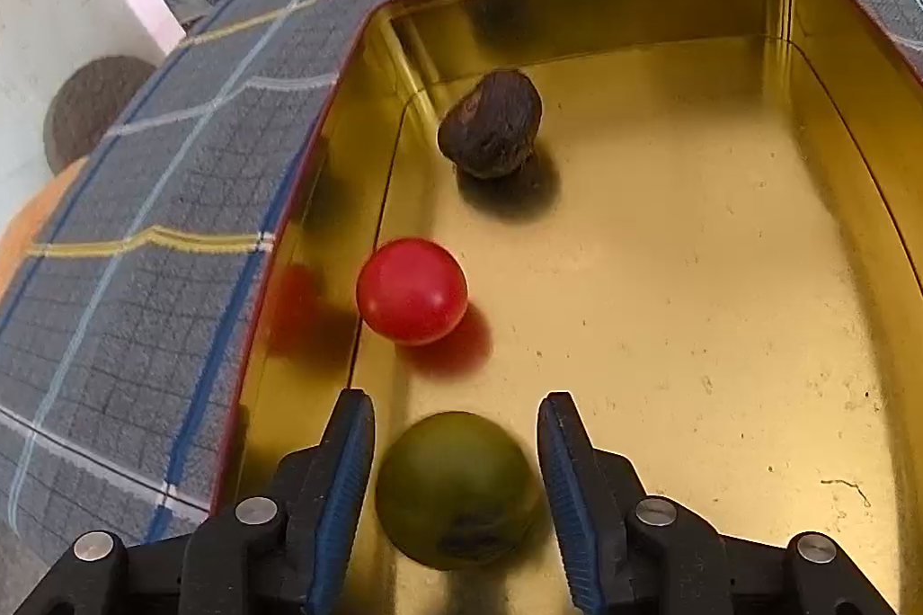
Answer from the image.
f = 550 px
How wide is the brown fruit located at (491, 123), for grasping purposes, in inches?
My estimate is 1.5 in.

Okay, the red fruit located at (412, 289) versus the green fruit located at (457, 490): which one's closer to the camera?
Going with the green fruit.

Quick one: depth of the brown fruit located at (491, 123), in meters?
Somewhere near 0.178 m.

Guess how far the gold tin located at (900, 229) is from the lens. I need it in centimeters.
About 12.6 cm.

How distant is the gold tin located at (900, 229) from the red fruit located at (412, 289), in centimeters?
Just about 14.8 cm.

